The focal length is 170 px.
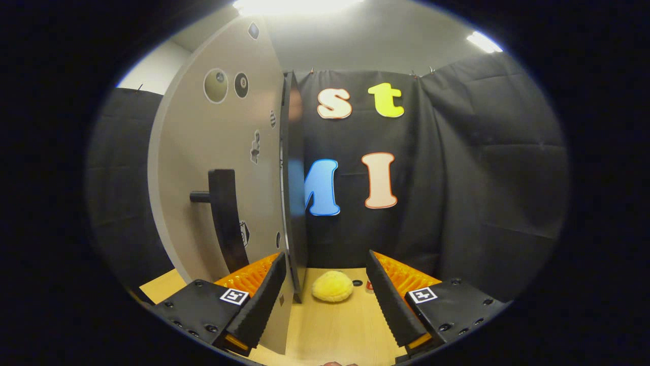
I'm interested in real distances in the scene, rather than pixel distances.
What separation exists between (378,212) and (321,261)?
450 millimetres

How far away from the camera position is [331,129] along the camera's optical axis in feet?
2.758

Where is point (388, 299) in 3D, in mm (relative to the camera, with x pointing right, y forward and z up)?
(40, 84, -86)

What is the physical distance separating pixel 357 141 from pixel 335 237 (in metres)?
0.597

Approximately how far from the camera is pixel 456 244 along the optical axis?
65.7 cm

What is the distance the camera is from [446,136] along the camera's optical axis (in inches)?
29.12

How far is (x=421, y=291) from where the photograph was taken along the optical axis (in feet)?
0.236

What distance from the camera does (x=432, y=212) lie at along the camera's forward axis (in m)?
0.798

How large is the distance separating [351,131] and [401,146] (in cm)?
29.1

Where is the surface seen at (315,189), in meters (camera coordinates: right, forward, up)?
(-0.072, 0.844, 0.002)

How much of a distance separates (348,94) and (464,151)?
0.756 m

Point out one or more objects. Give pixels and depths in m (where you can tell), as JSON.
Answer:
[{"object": "pale grey shoe cabinet door", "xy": [214, 163]}, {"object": "light wooden worktop", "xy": [329, 330]}, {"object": "black bar handle", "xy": [226, 218]}, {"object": "fluffy yellow shoe", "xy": [332, 286], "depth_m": 0.554}]

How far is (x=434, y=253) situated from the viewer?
777 mm

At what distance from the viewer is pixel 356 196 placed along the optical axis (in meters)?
0.846

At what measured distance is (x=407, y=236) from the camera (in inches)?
32.37
